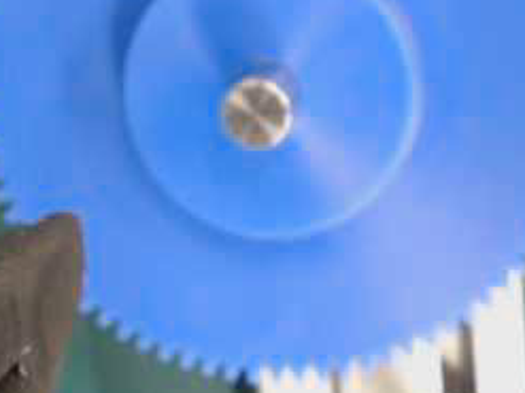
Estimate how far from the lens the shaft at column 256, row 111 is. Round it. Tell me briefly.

In camera coordinates, the shaft at column 256, row 111 has a depth of 24 centimetres.

